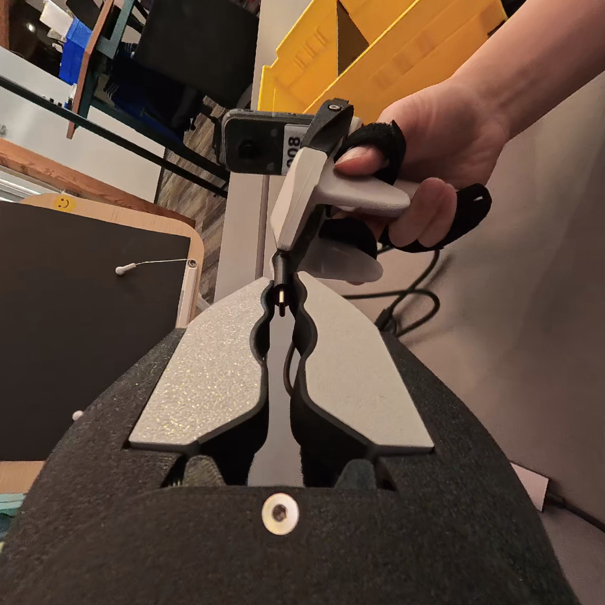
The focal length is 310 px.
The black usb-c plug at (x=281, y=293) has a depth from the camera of 124 millimeters.
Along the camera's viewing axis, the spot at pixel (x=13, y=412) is 294 millimeters out.
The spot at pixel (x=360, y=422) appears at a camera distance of 69 millimeters.
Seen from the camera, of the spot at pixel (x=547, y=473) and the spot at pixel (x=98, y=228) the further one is the spot at pixel (x=98, y=228).
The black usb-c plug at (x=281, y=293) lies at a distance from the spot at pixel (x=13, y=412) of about 353 millimeters.
